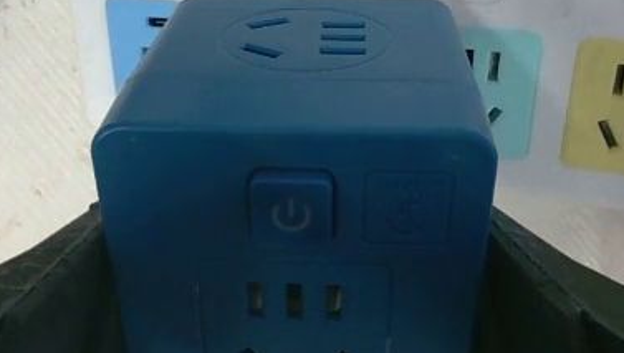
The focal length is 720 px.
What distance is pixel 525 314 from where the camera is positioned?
0.100 m

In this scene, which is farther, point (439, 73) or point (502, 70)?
point (502, 70)

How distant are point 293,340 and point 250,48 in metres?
0.050

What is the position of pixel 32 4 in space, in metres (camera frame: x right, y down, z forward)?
(-0.096, -0.059, 0.243)

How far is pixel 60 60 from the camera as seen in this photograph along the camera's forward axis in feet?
0.823

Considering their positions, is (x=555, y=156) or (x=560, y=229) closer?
(x=555, y=156)

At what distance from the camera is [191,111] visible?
4.10 inches

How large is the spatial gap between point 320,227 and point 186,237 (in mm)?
20

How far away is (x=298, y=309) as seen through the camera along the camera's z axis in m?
0.116

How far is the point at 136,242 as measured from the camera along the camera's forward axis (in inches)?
4.36

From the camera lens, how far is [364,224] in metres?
0.106

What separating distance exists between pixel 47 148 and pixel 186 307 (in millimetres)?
177

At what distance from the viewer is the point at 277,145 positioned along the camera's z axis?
0.330 ft

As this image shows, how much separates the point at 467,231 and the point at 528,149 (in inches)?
3.32

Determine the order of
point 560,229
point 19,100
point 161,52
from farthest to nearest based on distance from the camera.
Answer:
point 19,100
point 560,229
point 161,52

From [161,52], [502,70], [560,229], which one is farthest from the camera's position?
[560,229]

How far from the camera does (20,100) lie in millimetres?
264

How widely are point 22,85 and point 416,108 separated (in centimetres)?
19.9

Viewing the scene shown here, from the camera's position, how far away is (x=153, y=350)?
122 millimetres

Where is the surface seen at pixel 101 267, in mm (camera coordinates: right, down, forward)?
(-33, 14, 113)

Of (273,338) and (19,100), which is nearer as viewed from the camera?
(273,338)

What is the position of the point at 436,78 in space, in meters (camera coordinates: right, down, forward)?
(0.020, -0.016, 0.113)

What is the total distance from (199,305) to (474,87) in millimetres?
56
